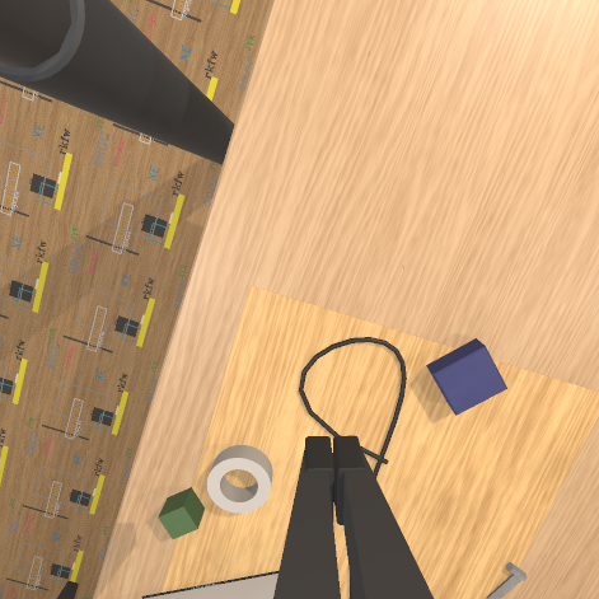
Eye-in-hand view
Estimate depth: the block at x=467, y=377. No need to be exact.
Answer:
That's 13 in.
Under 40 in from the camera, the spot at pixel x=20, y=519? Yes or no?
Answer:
no
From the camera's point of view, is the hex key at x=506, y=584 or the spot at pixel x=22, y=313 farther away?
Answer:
Farther: the spot at pixel x=22, y=313
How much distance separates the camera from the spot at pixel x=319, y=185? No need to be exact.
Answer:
About 13 in from the camera.
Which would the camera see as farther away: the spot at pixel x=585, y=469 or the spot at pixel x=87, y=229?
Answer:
That's the spot at pixel x=87, y=229.
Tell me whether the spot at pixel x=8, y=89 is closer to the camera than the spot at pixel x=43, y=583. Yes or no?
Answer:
yes
